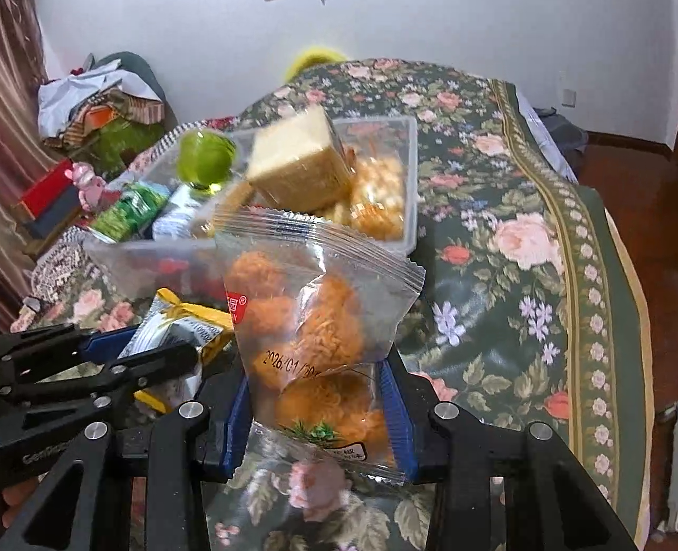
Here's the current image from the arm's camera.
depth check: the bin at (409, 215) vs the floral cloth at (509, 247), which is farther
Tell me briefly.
Farther: the floral cloth
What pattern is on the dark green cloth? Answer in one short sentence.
It has a floral pattern with pink flowers and leaves.
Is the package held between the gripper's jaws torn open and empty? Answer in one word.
No
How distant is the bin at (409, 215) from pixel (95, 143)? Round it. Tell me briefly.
About 1.71 m, straight-line.
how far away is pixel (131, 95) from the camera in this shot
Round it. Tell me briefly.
Estimated at 1.20 m.
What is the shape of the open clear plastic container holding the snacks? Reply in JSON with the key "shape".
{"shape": "rectangular"}
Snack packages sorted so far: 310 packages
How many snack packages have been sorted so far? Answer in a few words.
310 packages
